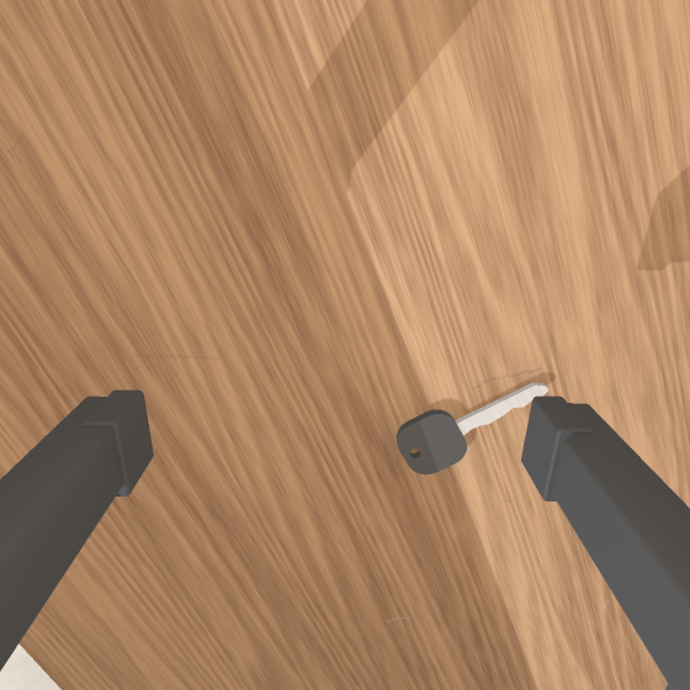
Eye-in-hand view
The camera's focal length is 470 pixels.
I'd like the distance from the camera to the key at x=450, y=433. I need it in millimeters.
159 millimetres
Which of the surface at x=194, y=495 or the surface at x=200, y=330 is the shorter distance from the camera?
the surface at x=200, y=330
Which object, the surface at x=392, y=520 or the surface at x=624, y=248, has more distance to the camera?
the surface at x=392, y=520
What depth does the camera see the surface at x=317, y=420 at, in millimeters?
161 millimetres
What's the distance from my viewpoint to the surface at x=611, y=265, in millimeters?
143 millimetres
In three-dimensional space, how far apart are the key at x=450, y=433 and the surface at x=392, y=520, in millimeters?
43 millimetres
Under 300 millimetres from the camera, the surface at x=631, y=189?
yes
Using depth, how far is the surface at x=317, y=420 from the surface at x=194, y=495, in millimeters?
55 millimetres
